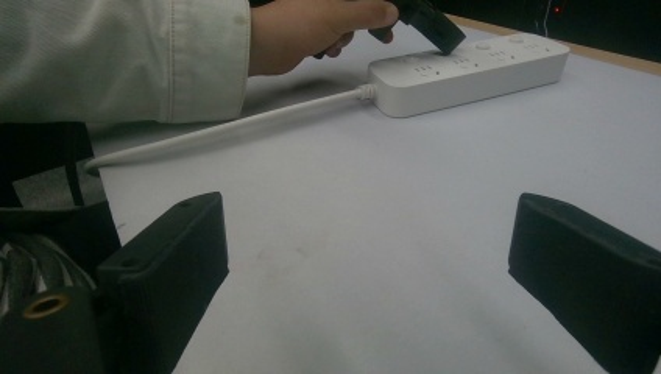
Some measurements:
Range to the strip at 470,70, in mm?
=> 303 millimetres
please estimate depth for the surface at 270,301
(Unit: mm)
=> 175 millimetres
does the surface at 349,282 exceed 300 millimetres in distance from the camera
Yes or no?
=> no
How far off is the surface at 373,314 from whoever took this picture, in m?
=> 0.167 metres
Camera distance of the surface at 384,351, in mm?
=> 153 millimetres
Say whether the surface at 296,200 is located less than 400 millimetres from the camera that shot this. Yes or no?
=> yes
